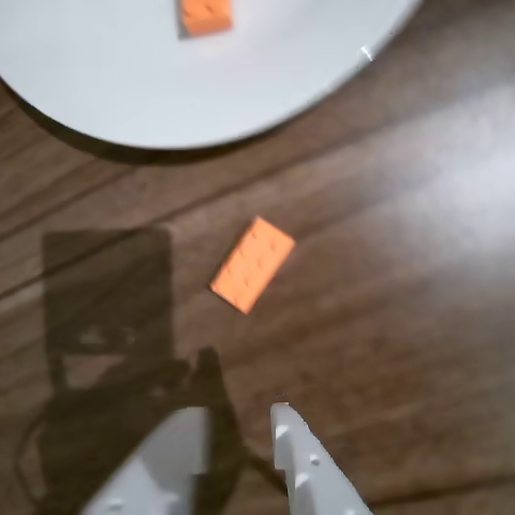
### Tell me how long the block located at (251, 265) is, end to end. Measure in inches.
Looks like 1.3 inches.

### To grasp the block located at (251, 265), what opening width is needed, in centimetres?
My estimate is 1.9 centimetres.

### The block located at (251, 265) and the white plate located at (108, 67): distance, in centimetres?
They're about 10.0 centimetres apart.

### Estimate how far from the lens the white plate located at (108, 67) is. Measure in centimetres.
That's 15.3 centimetres.

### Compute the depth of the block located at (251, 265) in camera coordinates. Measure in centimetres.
The depth is 14.6 centimetres.

